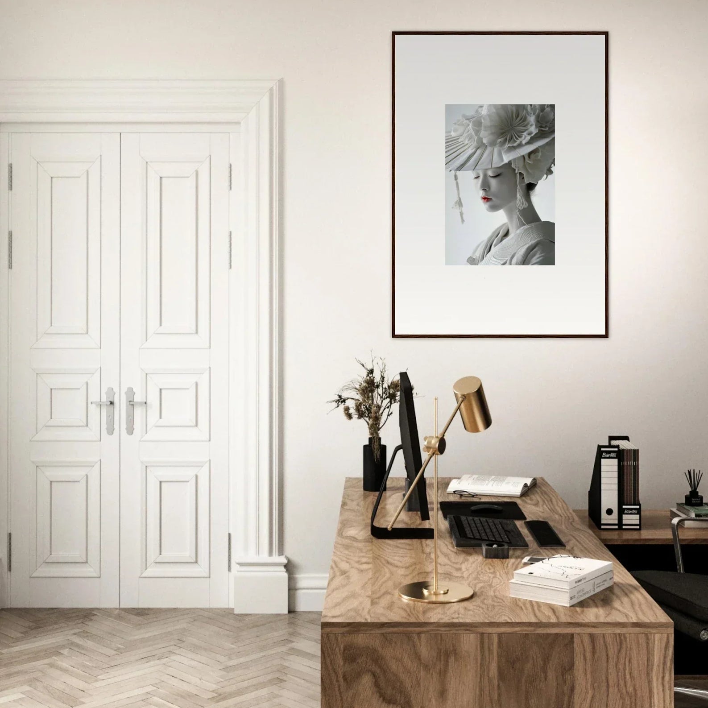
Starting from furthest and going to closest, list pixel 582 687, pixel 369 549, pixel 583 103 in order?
pixel 583 103 → pixel 369 549 → pixel 582 687

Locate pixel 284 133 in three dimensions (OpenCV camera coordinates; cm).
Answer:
(-34, -108, 395)

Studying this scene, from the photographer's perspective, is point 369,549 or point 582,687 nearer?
point 582,687

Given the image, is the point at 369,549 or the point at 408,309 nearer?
the point at 369,549

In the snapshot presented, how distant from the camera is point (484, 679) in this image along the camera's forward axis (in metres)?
1.84

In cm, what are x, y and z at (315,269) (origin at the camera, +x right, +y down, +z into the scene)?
(-19, -42, 398)

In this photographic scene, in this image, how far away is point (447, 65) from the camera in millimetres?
3907

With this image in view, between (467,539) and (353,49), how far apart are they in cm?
254

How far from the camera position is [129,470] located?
4.09 m

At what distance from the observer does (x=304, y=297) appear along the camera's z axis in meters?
3.99

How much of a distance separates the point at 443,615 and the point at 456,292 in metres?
2.29

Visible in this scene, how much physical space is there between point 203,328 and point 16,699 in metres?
1.80

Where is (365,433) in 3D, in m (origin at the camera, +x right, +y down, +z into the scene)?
(0.06, 0.40, 4.01)

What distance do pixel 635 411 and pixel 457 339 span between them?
95 cm

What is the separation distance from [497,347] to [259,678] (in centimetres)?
185

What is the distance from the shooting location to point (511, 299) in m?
3.93

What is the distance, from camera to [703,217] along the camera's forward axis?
12.8 feet

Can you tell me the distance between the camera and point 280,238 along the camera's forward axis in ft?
13.0

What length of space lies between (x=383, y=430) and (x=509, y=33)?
2.04 meters

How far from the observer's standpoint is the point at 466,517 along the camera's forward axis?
2743 millimetres

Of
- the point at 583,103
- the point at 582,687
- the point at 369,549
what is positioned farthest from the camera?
the point at 583,103

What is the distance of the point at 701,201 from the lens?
12.8 feet

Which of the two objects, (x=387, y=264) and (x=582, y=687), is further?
(x=387, y=264)
